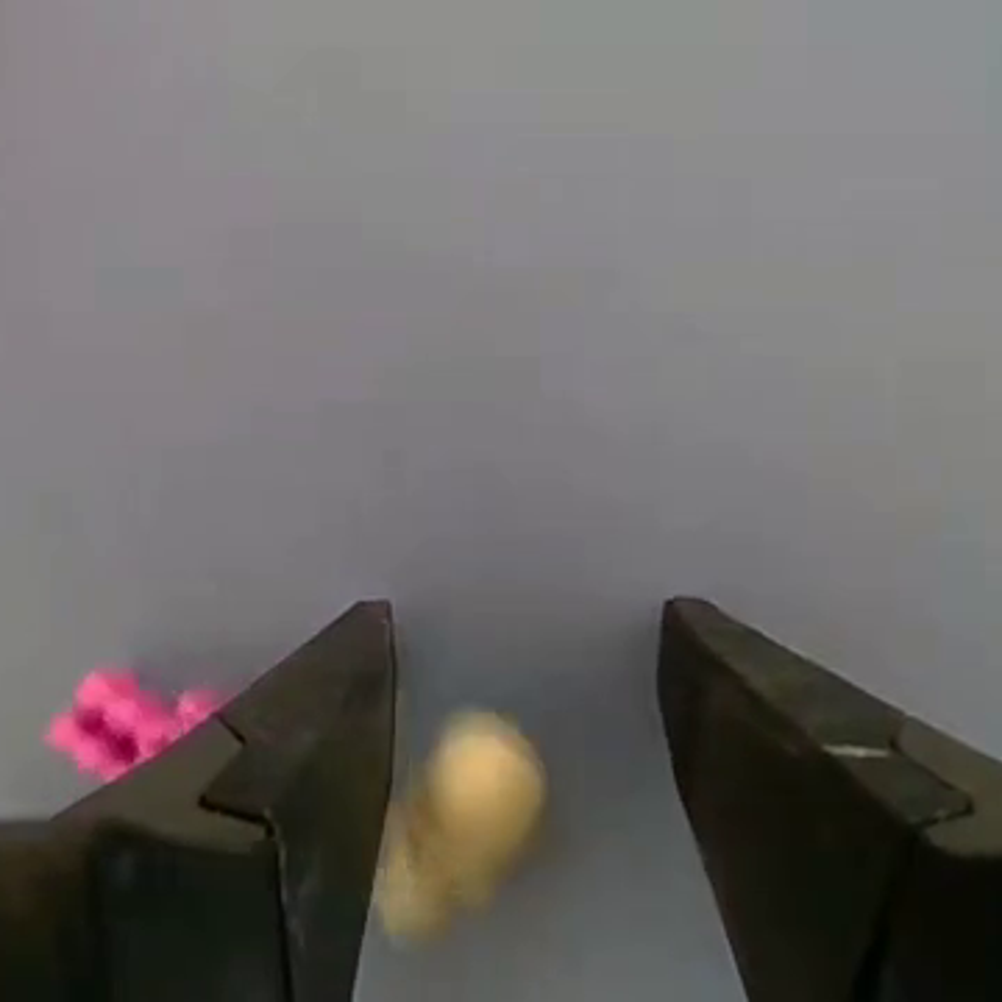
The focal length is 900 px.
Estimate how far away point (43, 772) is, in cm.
11.1
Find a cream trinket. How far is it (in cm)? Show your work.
Position in the image: (466, 808)
Endpoints: (395, 938), (519, 730)
Apparent size = √((519 − 395)² + (938 − 730)²) = 242 px
True size ≈ 2.8 cm
Distance = focal length × true size ÷ apparent size = 900 × 2.8 ÷ 242 = 10.4 cm
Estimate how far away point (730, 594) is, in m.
0.11
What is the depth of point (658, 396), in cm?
10.9
